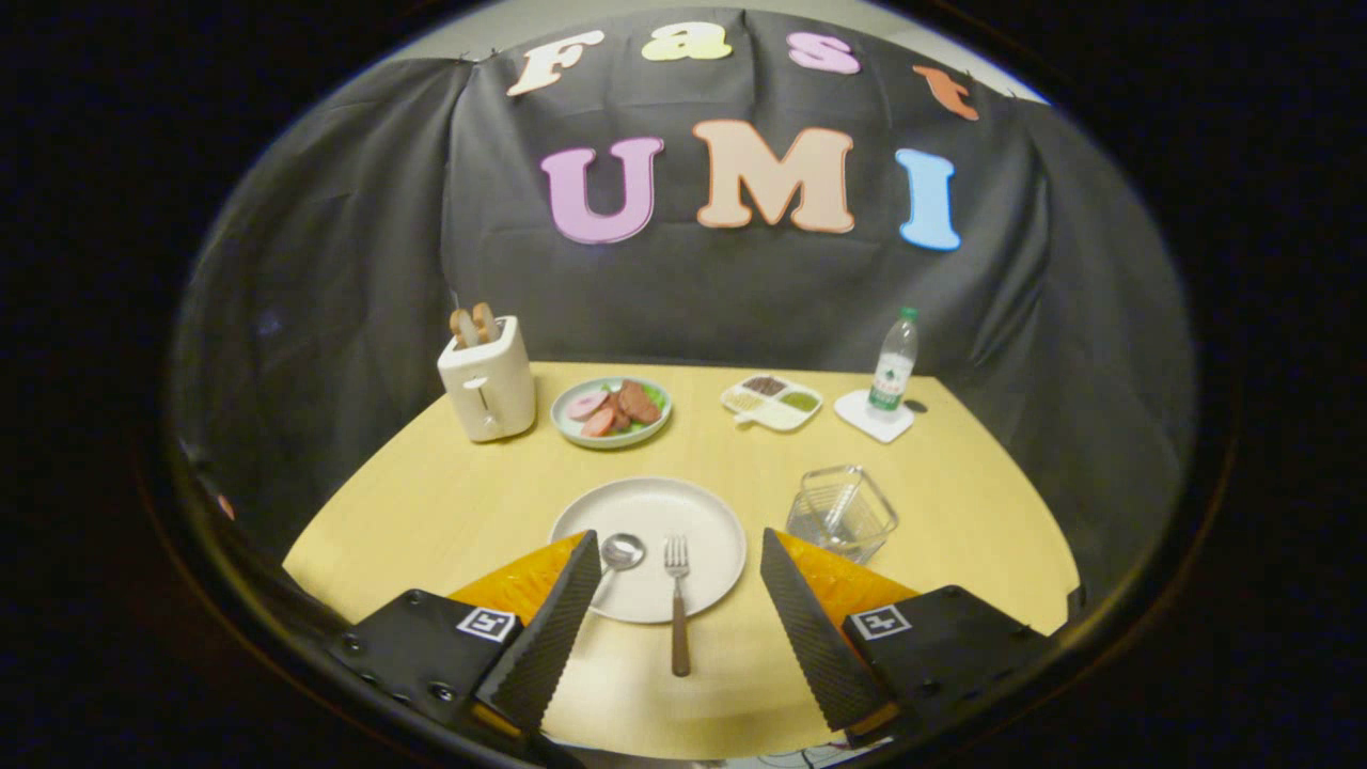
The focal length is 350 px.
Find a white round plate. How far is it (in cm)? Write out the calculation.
Pixel: (567, 425)
Edge pixels: (550, 412), (670, 412)
Size in the image = 670 - 550 = 120 px
Physical size ≈ 21.0 cm
Distance = focal length * physical size / size in the image = 350 * 21.0 / 120 = 61.2 cm
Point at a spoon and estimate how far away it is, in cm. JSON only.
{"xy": [624, 548], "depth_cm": 33.2}
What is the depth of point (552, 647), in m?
0.068
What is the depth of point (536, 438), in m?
0.542
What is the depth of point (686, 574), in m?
0.306
